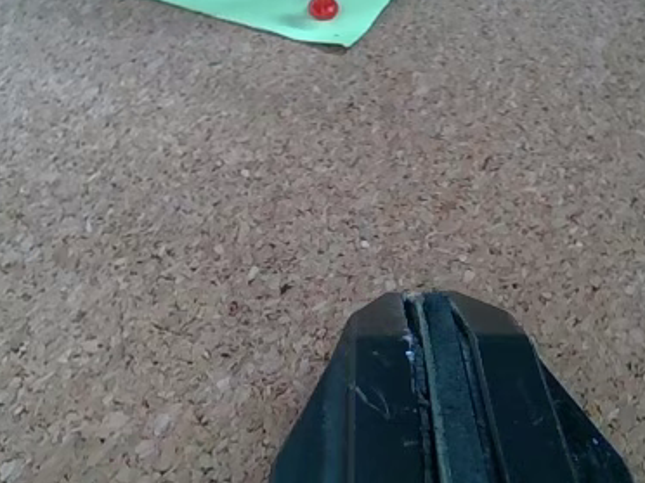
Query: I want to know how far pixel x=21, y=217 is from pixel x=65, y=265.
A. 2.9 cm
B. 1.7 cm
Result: B
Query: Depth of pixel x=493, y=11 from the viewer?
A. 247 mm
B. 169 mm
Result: B
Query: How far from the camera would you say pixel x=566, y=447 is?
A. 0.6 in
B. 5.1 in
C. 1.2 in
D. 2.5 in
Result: D
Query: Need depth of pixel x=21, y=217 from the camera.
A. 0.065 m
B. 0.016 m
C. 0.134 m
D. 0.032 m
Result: C
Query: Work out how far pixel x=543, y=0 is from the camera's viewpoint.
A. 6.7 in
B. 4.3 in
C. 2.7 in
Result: A
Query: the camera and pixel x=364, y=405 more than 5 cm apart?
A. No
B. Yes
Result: B
